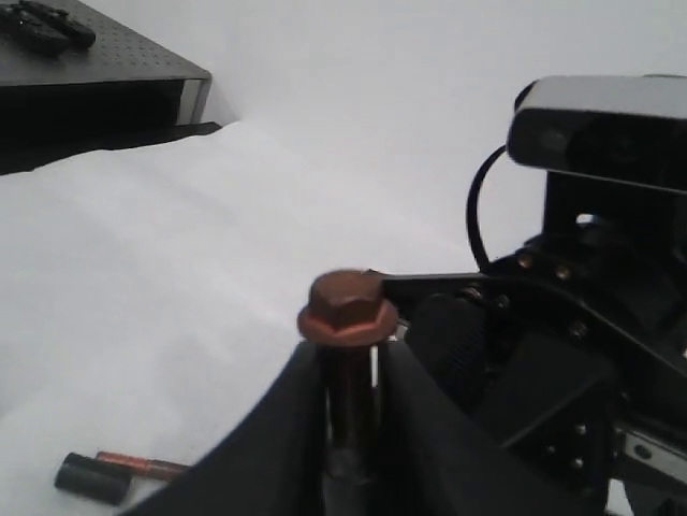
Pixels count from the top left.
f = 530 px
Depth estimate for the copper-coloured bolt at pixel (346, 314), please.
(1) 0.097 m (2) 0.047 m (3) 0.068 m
(1)
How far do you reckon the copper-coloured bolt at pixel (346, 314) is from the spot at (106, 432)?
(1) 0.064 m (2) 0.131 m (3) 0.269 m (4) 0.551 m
(3)
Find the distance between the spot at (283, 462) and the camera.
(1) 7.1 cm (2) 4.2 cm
(1)
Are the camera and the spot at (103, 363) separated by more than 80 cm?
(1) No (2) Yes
(1)
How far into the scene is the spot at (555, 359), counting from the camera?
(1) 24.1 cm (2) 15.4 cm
(2)
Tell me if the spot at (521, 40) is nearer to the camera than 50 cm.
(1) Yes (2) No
(2)
